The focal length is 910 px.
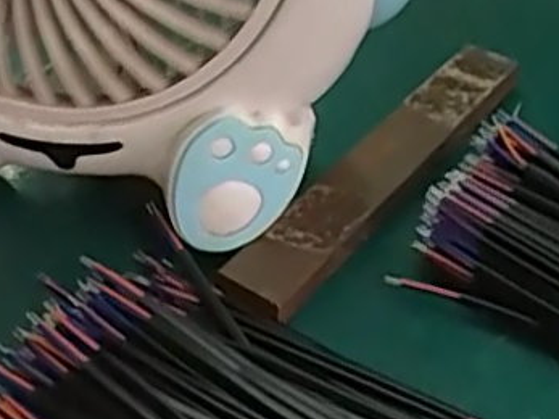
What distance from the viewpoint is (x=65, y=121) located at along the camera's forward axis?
13.83 inches

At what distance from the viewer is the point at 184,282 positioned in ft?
1.148

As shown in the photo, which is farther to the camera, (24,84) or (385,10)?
(24,84)

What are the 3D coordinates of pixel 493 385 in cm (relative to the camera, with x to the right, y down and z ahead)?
(7.5, 6.2, 32.9)

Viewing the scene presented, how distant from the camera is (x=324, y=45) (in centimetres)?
32.5

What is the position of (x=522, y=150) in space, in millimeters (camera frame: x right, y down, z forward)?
(96, -23, 374)

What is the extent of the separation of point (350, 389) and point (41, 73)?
6.77 inches

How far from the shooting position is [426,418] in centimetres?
31.0

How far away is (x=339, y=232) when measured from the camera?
0.363 m

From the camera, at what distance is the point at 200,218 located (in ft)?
1.133

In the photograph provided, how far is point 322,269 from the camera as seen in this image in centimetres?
35.5

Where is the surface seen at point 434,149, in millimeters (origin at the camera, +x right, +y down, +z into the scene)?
(68, -27, 410)

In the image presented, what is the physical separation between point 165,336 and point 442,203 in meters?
0.119

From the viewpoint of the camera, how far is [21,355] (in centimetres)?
31.1

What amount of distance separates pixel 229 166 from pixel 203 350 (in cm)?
7.1

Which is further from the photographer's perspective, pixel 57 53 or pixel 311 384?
pixel 57 53

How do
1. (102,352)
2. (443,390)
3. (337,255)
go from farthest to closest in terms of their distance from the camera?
(337,255), (443,390), (102,352)

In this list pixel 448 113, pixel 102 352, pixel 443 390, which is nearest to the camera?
pixel 102 352

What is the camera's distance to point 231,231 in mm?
352

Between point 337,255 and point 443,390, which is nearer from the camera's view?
point 443,390

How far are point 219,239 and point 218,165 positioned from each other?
0.032m

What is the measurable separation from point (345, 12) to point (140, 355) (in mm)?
137

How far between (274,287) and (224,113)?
6.7cm
